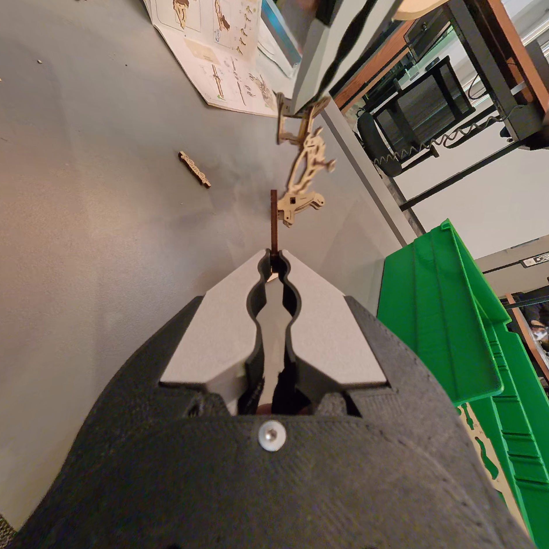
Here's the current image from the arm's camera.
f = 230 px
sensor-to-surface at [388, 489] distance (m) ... 0.042
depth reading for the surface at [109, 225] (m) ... 0.128
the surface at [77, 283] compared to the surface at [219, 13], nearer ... surface at [77, 283]
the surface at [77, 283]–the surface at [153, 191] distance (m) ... 0.076
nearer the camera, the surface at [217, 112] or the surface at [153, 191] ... surface at [153, 191]
